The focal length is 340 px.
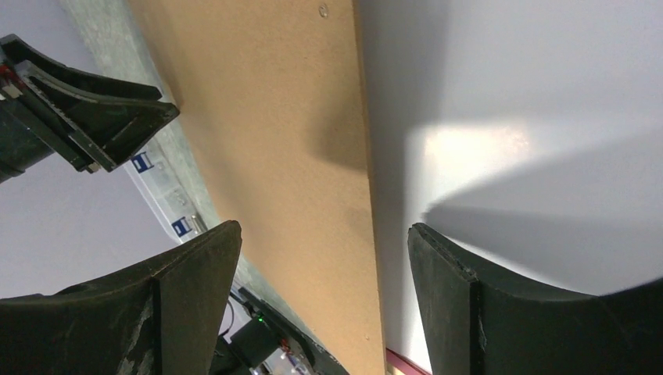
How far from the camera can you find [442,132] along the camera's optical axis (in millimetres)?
131

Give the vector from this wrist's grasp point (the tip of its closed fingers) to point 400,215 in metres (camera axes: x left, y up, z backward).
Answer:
(-0.038, 0.004, -0.027)

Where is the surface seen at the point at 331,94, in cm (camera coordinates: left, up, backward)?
(0.3, 4.2, -15.5)

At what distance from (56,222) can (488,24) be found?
71.4 centimetres

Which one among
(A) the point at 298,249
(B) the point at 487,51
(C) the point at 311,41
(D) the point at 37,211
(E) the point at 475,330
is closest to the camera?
(E) the point at 475,330

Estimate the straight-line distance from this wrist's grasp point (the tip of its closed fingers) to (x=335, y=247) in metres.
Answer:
0.09

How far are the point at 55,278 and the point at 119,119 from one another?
0.46 metres

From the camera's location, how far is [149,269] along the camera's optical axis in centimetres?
9.0

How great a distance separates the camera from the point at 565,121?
0.10 meters

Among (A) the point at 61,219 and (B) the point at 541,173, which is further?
(A) the point at 61,219

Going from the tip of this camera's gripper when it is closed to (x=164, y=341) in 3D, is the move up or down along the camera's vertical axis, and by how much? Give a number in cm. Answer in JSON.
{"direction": "down", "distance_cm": 2.0}

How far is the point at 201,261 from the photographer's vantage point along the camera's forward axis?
10.6 cm

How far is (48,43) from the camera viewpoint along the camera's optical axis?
1.738ft

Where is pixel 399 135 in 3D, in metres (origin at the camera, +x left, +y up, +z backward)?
(-0.027, 0.022, -0.148)

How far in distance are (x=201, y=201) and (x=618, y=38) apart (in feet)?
1.66

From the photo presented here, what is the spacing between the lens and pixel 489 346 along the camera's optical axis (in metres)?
0.07

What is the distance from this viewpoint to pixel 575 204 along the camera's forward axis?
108 mm

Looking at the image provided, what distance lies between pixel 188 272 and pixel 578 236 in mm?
125

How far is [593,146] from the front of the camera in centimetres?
9.6

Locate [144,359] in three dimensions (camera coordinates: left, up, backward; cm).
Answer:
(4.4, -3.9, -7.6)

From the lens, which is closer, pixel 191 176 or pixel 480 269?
pixel 480 269

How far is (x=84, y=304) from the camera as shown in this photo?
0.06 metres

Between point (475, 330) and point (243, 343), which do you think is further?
point (243, 343)

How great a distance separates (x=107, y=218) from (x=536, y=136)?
0.71 metres

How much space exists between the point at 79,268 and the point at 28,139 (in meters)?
0.44

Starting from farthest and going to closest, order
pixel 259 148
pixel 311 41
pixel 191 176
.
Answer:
pixel 191 176 → pixel 259 148 → pixel 311 41

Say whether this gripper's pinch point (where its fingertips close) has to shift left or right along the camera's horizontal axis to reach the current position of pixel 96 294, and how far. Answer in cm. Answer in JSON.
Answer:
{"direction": "left", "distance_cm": 4.4}
